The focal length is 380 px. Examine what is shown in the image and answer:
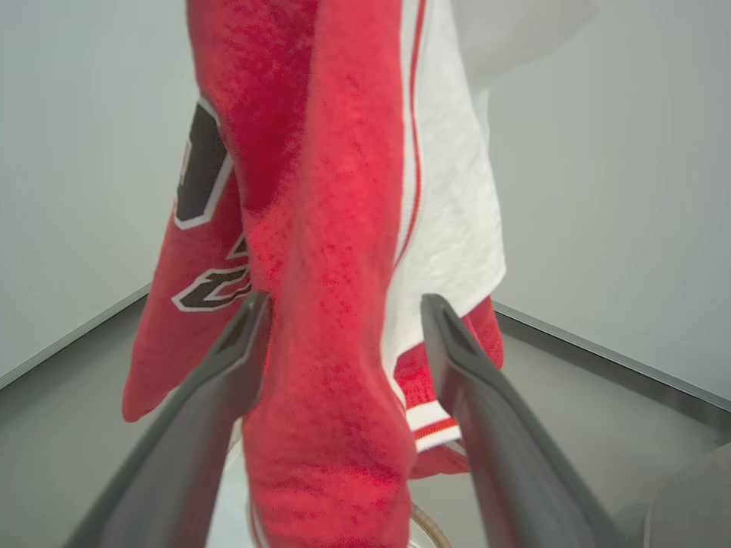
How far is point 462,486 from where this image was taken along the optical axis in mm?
509

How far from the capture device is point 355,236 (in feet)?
0.301

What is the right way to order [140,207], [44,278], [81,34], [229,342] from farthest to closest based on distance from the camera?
[140,207] > [44,278] > [81,34] > [229,342]

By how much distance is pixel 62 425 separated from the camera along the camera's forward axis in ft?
1.636

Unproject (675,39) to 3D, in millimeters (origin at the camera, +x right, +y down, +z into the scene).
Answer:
(320, -243, 395)

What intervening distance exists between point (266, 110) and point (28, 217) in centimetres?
50.5

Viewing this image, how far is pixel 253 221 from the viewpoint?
10.9 centimetres

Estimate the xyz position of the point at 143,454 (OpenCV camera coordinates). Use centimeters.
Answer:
(-3.6, 3.0, 5.8)

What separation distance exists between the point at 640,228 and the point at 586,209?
66 mm

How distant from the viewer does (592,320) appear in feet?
1.967

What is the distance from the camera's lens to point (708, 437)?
60.3 centimetres

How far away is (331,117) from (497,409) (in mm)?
72

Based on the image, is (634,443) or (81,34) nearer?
(81,34)

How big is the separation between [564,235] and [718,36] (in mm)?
263

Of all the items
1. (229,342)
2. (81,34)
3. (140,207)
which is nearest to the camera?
(229,342)

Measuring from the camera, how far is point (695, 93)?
41.0 centimetres

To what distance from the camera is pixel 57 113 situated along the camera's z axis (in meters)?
0.401

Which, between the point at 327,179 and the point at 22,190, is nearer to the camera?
the point at 327,179

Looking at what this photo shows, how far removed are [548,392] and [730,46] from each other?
0.504 m

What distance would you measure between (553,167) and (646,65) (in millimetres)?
141

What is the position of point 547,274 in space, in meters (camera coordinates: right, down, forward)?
(0.278, 0.001, 0.596)

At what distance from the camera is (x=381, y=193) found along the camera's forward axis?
9.3 cm
